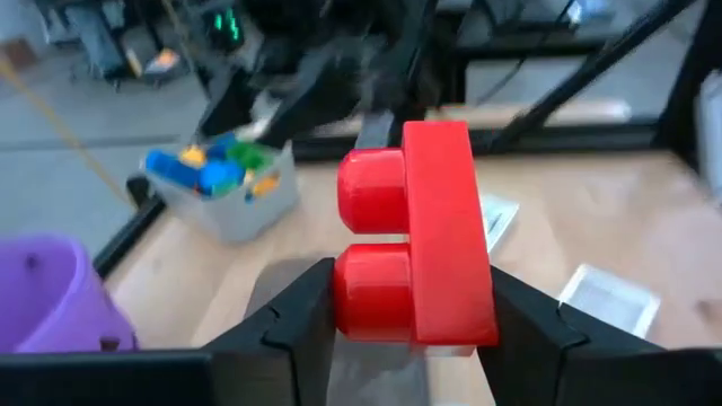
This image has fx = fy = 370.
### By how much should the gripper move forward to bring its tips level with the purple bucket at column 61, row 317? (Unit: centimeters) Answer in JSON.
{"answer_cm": 9.8}

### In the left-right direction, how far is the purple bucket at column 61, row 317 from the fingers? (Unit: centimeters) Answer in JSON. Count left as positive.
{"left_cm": 20.6}

